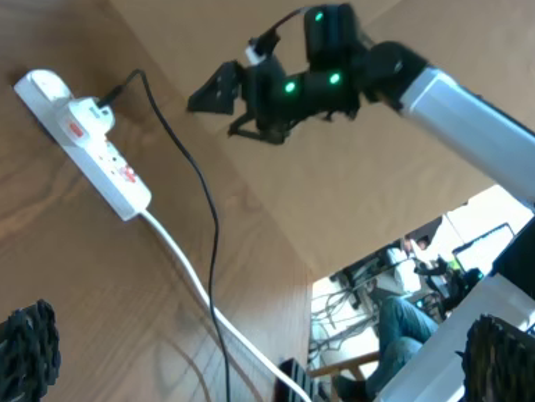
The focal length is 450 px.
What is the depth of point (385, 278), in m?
2.909
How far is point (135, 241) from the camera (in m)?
0.561
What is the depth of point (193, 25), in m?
0.907
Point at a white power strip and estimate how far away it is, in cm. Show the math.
Pixel: (42, 89)
Edge pixels: (34, 69), (148, 204)
Apparent size = √((148 − 34)² + (204 − 69)²) = 177 px
True size ≈ 20.8 cm
Distance from the camera = focal length × true size ÷ apparent size = 450 × 20.8 ÷ 177 = 52.9 cm
